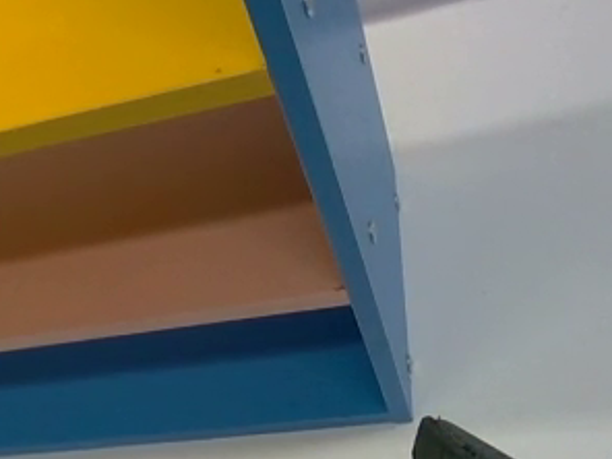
Checking the point at (408,15) against the point at (323,369), the one with less depth is the point at (323,369).
Measured from the camera, the point at (162,32) is 30.6 centimeters away.
The point at (408,15) and the point at (323,369) are 33.7 centimeters apart.
From the lens, the point at (92,40) is about 31.5 centimeters away.
